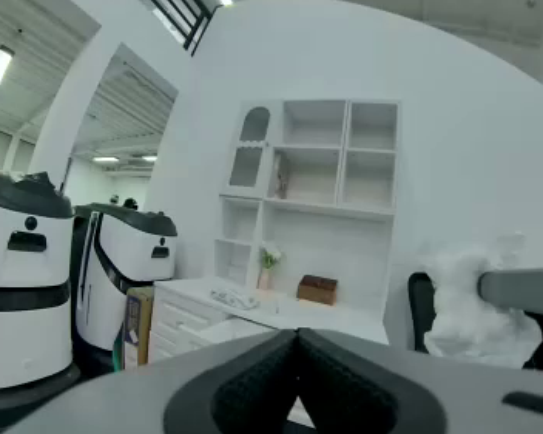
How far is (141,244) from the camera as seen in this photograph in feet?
4.187

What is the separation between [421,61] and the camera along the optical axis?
127.1cm

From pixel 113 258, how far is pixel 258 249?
32.81 inches

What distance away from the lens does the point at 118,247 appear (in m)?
1.211

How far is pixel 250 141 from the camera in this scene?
4.478 ft

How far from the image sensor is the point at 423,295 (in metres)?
0.955

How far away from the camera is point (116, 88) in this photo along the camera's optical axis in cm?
245.5

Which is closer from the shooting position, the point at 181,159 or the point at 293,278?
the point at 293,278

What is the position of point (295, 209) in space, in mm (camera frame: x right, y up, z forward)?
(143, 47, 1390)

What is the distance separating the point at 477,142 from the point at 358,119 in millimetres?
763

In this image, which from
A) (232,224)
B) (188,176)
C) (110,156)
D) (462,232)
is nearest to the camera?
(462,232)

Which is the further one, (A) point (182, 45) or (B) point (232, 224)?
(A) point (182, 45)

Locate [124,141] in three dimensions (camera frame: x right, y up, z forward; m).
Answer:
(-2.881, 1.465, 4.091)

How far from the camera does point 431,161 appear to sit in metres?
1.162

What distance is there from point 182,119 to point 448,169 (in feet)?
6.928

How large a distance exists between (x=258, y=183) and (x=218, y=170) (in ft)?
1.764

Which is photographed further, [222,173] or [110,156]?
[110,156]

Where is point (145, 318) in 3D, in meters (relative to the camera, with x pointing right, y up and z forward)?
(-0.600, -0.474, 0.988)

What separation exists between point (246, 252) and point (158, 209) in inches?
36.67

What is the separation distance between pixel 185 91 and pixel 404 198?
6.993ft

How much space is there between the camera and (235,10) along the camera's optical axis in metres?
2.122

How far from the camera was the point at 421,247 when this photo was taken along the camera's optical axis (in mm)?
1107

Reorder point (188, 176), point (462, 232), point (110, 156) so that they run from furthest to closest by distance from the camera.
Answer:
point (110, 156) → point (188, 176) → point (462, 232)
